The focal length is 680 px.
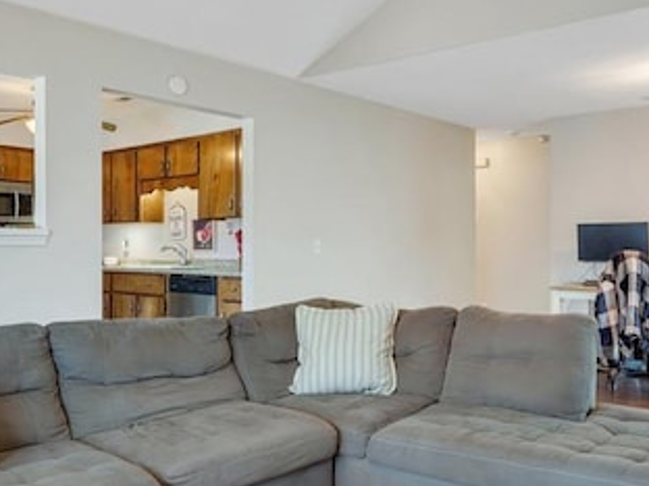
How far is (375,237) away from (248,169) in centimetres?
157

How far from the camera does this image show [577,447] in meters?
2.51

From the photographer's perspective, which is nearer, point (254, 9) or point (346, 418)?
point (346, 418)

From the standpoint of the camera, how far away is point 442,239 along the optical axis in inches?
275

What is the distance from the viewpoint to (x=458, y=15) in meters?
4.48

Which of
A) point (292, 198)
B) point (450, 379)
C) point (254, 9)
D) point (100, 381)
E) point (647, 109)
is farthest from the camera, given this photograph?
point (647, 109)

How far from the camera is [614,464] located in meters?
2.30

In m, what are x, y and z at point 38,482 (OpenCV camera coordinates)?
(-0.87, 0.73, 2.05)

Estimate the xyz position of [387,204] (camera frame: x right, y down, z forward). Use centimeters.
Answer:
(58, -35, 630)

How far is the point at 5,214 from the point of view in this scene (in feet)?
22.6

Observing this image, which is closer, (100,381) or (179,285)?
(100,381)

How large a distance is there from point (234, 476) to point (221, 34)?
10.1ft

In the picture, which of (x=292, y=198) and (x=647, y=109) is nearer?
(x=292, y=198)

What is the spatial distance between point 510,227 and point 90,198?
18.4 ft

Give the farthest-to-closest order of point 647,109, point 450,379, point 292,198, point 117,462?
point 647,109, point 292,198, point 450,379, point 117,462

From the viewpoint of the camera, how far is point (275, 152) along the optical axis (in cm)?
523

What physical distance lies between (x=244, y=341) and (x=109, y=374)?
0.74m

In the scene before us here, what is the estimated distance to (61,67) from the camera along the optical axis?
13.0 feet

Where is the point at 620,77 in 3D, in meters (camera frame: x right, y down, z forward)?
(2.27, -1.26, 5.27)

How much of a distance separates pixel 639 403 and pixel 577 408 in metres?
2.37

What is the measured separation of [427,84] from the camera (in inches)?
216

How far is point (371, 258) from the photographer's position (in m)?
6.09

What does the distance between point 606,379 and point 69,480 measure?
5.16 meters
